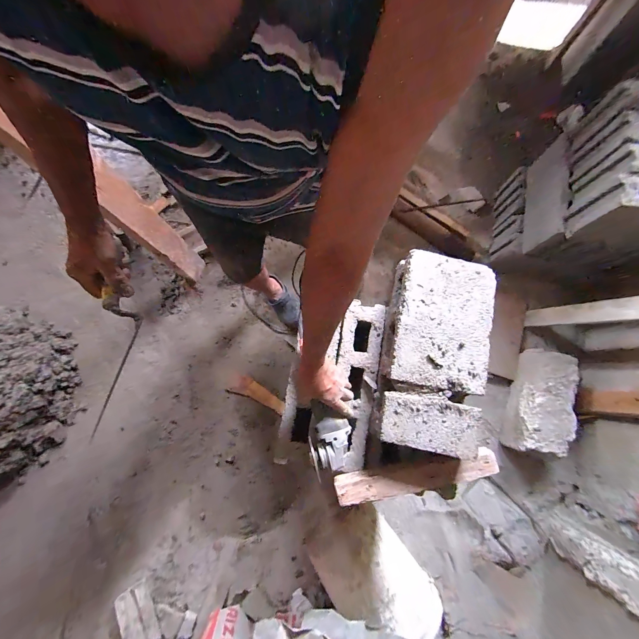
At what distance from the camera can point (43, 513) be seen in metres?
1.065

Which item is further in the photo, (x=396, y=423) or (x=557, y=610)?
(x=557, y=610)

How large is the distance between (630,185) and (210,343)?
147.7 centimetres

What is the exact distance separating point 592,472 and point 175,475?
1.573 metres

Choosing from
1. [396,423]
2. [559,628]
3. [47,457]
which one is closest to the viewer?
[396,423]

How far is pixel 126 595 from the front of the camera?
1.036m

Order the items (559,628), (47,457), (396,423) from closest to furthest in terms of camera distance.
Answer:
(396,423)
(559,628)
(47,457)

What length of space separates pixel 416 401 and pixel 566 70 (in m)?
1.836

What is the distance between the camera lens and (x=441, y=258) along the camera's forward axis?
617mm

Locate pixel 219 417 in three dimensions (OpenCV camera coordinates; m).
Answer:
(-0.415, 0.405, 1.185)

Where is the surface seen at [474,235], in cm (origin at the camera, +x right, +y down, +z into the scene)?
(75.0, -40.7, 137.9)

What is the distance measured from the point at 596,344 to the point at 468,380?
107.8 centimetres

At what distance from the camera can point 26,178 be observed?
1.433 metres

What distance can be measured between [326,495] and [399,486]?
488 mm

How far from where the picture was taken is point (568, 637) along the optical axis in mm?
927

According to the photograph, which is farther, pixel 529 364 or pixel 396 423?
pixel 529 364

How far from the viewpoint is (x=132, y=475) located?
1.149 m

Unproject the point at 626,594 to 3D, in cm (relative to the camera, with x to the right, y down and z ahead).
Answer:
(88.0, 78.9, 81.9)

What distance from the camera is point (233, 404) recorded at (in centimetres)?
123.8

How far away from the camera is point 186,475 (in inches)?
44.85

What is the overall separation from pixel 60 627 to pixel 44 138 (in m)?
1.654

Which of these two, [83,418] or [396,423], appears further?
[83,418]

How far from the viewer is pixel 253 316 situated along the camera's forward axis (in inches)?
50.35
